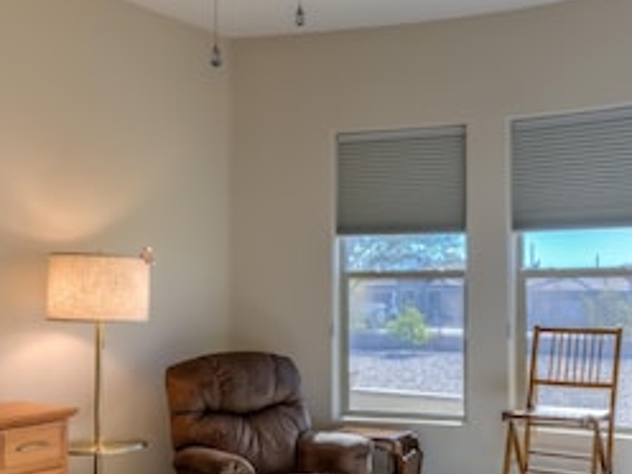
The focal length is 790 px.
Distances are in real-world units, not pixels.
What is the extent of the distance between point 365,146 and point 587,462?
2238 mm

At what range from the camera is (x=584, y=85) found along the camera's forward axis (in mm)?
4064

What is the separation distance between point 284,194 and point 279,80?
70 centimetres

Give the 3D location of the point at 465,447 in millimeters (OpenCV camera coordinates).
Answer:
(851, 1193, 4312)

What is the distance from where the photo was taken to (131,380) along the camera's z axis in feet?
14.7

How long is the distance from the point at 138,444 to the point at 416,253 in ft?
6.15

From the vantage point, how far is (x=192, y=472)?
376 cm

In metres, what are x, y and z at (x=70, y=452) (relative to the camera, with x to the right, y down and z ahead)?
(-1.08, 0.98, 3.70)

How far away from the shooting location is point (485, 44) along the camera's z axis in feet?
14.5

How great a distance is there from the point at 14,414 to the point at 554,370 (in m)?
2.62

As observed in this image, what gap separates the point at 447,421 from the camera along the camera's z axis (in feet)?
14.4

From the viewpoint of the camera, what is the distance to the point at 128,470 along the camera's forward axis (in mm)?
4412

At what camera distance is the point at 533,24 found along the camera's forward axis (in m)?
4.26

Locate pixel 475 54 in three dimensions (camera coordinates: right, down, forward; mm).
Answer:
(912, -1016, 4433)

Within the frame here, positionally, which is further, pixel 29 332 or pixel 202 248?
pixel 202 248

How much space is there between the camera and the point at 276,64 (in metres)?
5.02

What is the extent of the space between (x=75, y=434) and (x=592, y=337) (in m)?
2.75

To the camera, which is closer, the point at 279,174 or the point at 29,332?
the point at 29,332

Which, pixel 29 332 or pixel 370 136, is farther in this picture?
pixel 370 136

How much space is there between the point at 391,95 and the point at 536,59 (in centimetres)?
88

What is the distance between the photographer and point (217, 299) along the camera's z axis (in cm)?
501
